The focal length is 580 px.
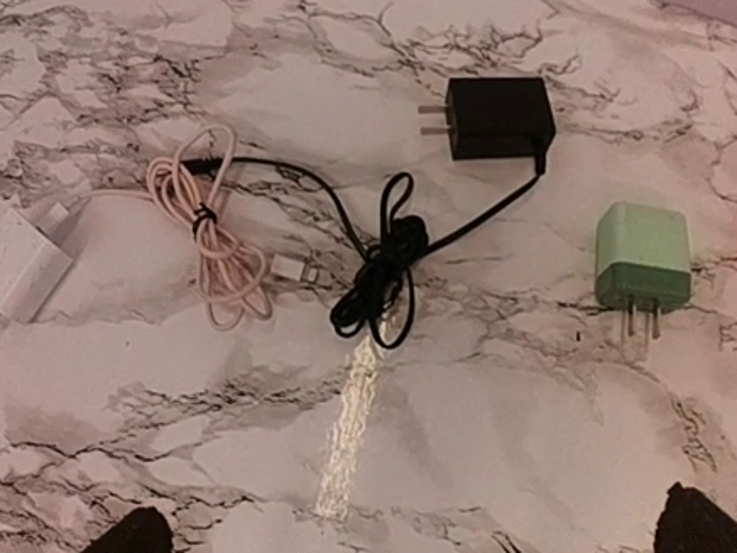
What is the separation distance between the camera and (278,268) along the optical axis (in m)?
0.262

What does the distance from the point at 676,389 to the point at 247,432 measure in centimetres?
19.8

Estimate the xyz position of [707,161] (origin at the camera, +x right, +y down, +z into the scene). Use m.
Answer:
(0.190, -0.063, 0.286)

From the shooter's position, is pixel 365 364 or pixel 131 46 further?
pixel 131 46

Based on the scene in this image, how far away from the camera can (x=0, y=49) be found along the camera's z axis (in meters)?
0.317

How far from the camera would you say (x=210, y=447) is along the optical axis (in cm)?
24.2

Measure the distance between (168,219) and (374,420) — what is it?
0.138 meters

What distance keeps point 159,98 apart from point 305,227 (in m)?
0.116

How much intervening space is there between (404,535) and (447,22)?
27.1cm

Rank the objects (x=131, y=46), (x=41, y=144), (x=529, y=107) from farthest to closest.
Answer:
(x=131, y=46), (x=41, y=144), (x=529, y=107)

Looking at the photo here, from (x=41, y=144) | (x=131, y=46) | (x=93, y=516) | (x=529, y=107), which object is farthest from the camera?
(x=131, y=46)

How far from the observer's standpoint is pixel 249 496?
0.235 meters

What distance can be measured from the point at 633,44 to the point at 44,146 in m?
0.352

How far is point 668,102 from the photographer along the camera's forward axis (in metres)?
0.299

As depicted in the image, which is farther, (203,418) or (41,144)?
(41,144)

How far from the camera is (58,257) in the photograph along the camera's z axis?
0.827 ft

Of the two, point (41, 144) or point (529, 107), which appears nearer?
point (529, 107)

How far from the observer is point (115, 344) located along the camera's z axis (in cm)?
25.6

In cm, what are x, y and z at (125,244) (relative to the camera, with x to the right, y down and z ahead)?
(-12.0, -1.5, 27.2)

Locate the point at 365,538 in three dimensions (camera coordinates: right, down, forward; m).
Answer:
(-0.002, 0.110, 0.229)

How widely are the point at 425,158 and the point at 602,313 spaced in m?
0.115

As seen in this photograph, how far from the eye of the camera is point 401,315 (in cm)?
26.0

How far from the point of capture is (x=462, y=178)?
0.923ft
